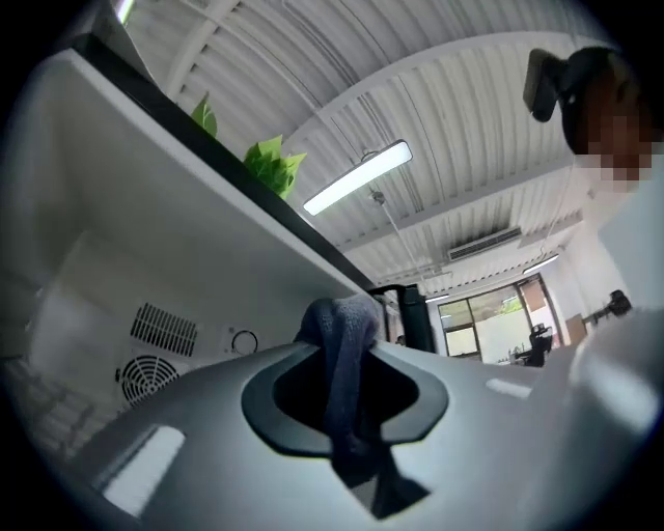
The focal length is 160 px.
nearer the camera, the cloth at pixel (348, 333) or the spot at (450, 208)	the cloth at pixel (348, 333)
the spot at (204, 170) vs the spot at (355, 250) farther	the spot at (355, 250)
straight-line distance the cloth at pixel (348, 333) to the spot at (414, 194)	7.3 feet
the spot at (414, 194) z-depth	6.1 feet
the spot at (324, 220) rearward offset from the spot at (322, 165)	2.3 feet
the spot at (371, 241) distance from lens	8.0 feet
true distance the spot at (324, 220) to the spot at (355, 250)	2.5 feet
